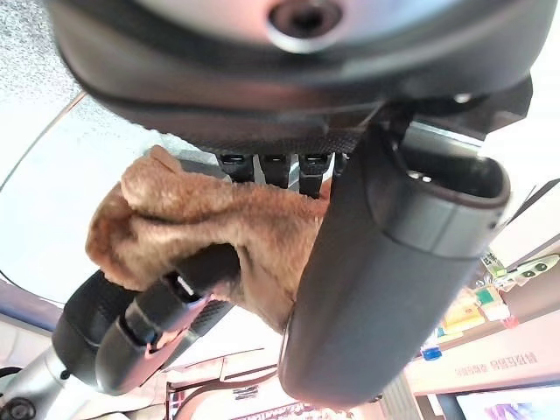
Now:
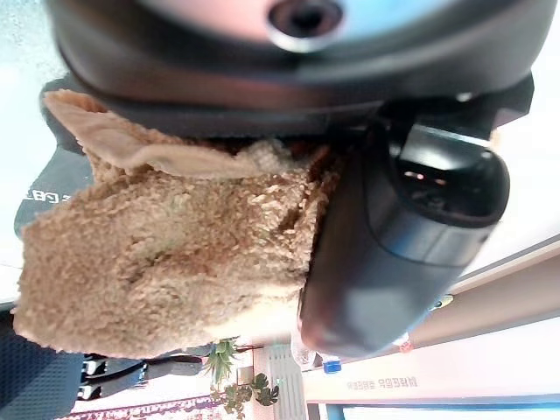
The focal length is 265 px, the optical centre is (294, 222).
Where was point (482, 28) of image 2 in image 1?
on the gripper
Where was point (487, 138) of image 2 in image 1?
on the gripper
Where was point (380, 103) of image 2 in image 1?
on the gripper
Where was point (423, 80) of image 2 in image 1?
on the gripper
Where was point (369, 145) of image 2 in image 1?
on the gripper
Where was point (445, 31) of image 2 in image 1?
on the gripper
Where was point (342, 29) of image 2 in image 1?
on the gripper
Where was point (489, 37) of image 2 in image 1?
on the gripper
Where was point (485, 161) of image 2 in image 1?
on the gripper
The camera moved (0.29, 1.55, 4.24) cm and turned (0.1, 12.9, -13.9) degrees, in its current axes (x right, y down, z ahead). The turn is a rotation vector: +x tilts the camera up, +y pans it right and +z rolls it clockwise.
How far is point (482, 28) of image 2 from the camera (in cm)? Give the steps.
Match in image 1: it moves with the camera, so can't triangulate
Estimated depth ≈ 4.2 cm
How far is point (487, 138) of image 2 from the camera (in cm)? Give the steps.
Match in image 1: it moves with the camera, so can't triangulate
Estimated depth ≈ 5.6 cm
